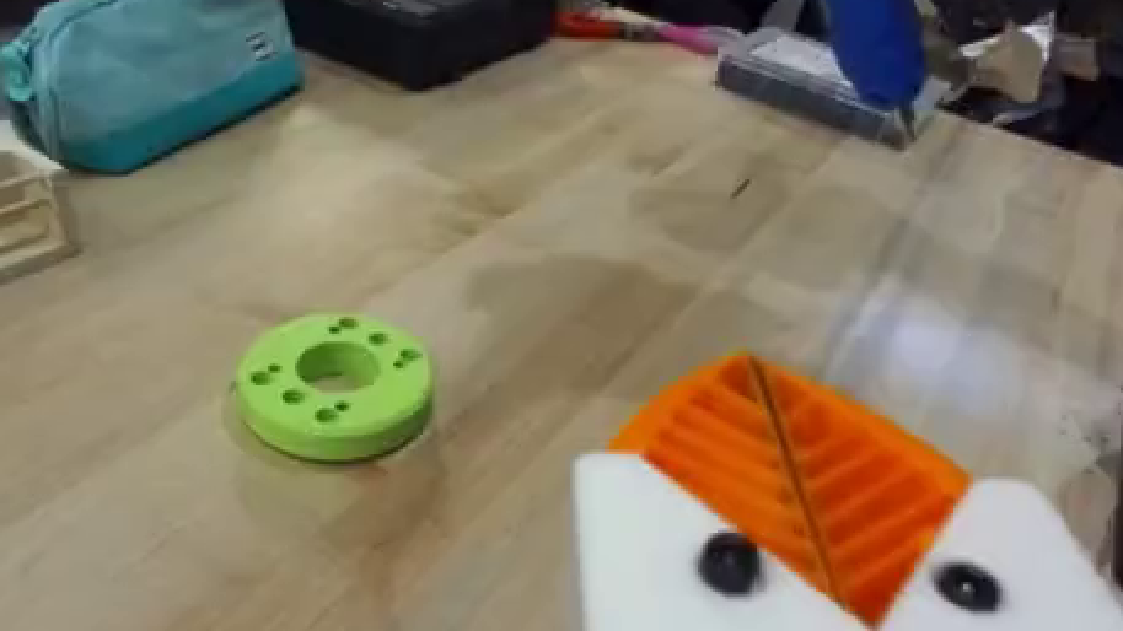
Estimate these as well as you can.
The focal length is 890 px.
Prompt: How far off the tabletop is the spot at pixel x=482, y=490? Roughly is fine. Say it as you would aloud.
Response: Zero centimetres.

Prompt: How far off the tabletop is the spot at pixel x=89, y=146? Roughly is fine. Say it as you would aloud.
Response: Two centimetres.

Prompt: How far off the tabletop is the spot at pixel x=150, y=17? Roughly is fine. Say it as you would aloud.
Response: Eight centimetres.

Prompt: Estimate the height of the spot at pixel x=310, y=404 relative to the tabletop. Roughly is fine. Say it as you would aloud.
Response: Two centimetres.

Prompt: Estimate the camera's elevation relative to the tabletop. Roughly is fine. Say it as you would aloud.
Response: Twenty-eight centimetres.

